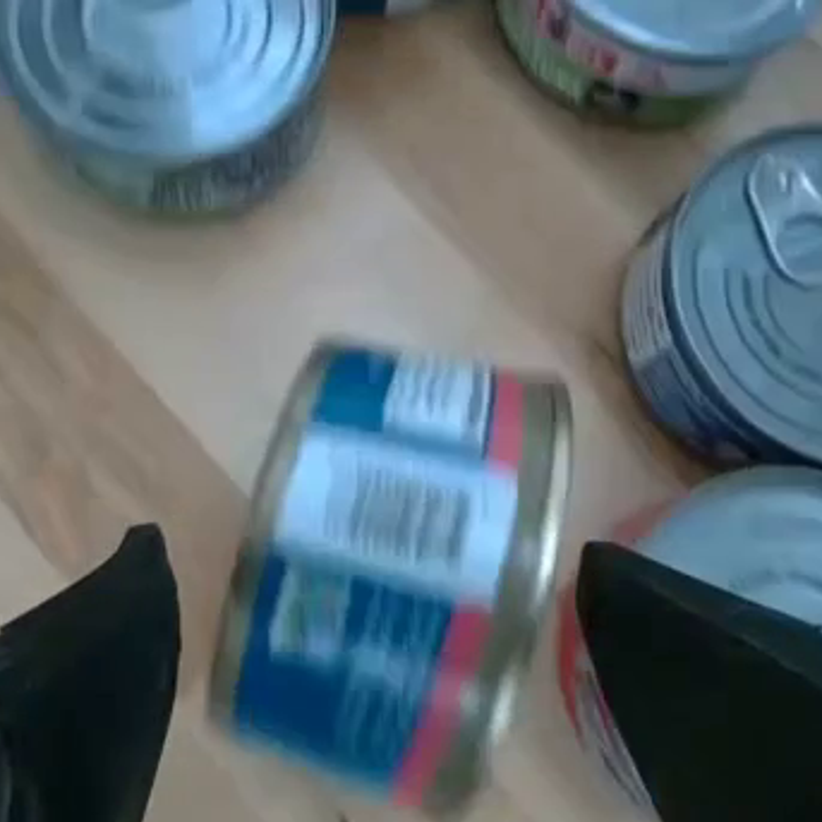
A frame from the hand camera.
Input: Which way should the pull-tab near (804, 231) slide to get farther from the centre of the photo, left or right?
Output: right
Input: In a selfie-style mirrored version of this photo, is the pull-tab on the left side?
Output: yes
